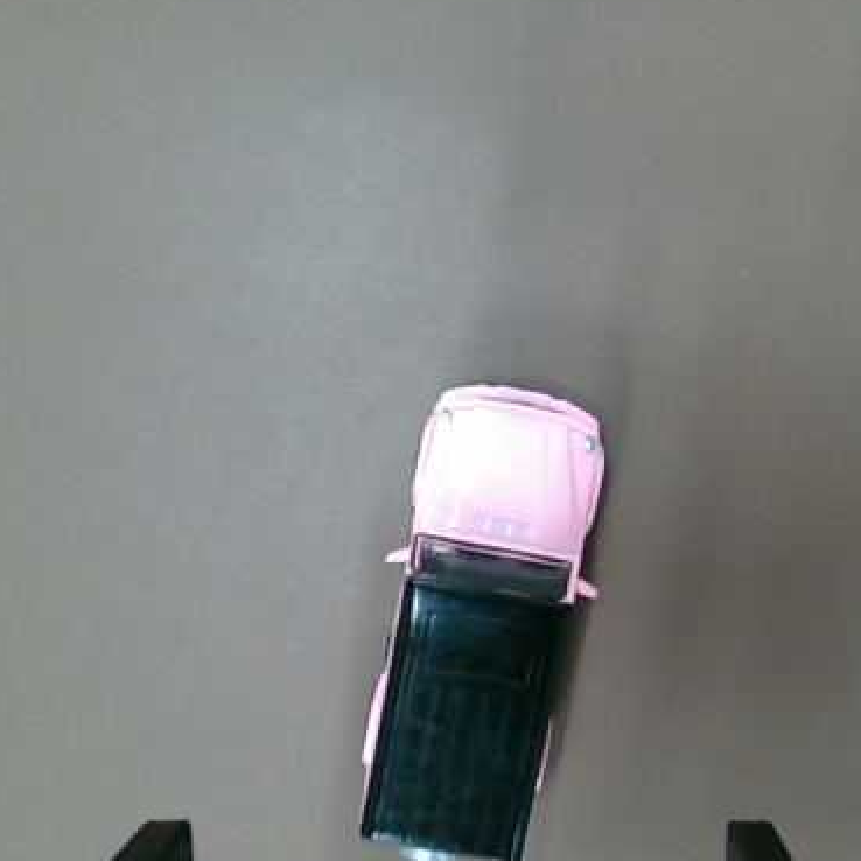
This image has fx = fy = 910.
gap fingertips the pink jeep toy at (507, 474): 10.7 cm
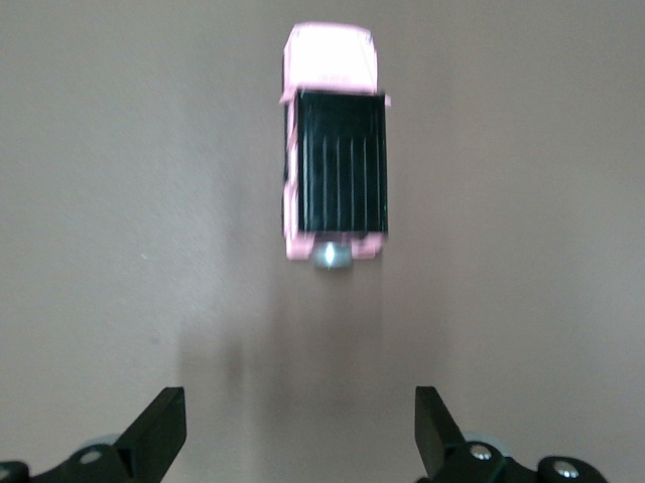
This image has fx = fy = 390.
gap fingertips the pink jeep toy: 8.5 cm
